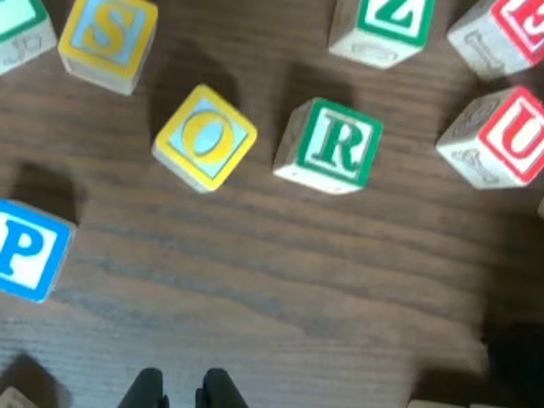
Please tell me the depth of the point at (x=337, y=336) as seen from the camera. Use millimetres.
245
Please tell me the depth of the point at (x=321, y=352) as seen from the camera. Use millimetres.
243
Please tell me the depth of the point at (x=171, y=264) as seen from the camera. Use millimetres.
225
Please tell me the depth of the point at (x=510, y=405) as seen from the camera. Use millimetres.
268
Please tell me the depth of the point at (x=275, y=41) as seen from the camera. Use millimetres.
239
